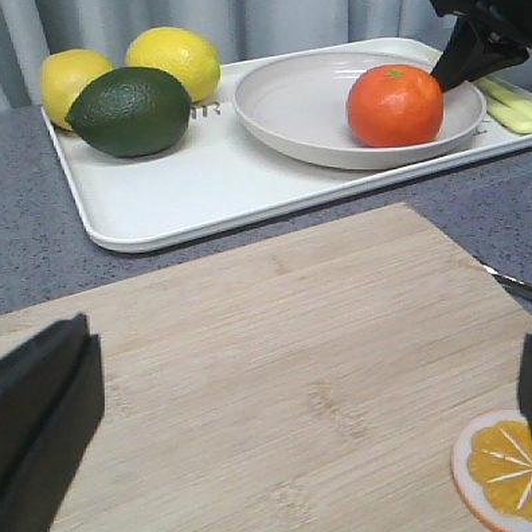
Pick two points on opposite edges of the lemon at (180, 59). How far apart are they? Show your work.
True span ≈ 7.7 cm
Edges: (138, 35), (218, 82)
Apparent span = √((218 - 138)² + (82 - 35)²) = 93 px
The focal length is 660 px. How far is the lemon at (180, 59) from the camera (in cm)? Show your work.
Depth = focal length · true span / apparent span = 660 · 7.7 / 93 = 54.6 cm
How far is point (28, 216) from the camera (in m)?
0.433
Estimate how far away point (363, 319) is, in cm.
31.8
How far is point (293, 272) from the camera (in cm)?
35.1
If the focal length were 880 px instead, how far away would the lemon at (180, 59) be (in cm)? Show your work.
Depth = focal length · true span / apparent span = 880 · 7.7 / 93 = 72.9 cm
